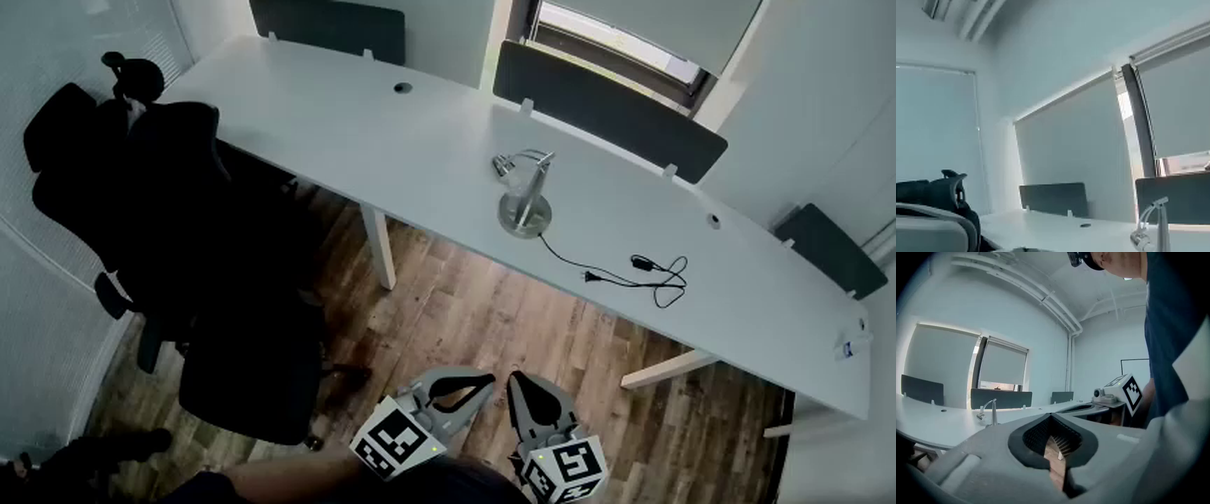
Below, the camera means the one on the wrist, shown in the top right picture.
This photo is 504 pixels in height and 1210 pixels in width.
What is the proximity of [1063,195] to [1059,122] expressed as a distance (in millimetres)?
617

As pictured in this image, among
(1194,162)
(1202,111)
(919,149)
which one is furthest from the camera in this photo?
(919,149)

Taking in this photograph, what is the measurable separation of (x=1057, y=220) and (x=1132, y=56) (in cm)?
124.0

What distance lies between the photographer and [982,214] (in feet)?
5.308

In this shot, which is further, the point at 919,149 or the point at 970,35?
the point at 970,35

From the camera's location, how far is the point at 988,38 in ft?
7.286

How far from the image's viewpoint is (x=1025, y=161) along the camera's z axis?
193.1cm

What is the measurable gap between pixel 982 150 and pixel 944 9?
166.8cm

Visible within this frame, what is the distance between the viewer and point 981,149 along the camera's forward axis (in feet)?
5.953

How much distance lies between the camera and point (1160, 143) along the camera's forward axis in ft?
3.528

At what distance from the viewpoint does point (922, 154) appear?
1.426 m

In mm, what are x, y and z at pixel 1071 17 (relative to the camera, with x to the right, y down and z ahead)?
(156, -832, 1379)

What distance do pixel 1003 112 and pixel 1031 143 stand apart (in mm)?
494

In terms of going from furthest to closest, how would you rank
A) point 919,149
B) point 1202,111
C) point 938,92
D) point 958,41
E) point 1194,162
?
point 958,41, point 938,92, point 919,149, point 1194,162, point 1202,111

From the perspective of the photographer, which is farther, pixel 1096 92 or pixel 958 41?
pixel 958 41

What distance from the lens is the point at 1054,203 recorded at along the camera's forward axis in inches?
53.32

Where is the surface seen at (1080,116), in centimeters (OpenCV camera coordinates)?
(21.3, -7.8, 145.2)

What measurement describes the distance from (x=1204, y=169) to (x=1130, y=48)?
955 mm

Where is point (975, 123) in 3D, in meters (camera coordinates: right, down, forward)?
(-0.812, -0.043, 1.849)

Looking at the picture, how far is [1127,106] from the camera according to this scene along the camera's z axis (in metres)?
1.281

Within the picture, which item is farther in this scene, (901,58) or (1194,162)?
(901,58)

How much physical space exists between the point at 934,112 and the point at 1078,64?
1.369m

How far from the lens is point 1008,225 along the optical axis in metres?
1.185
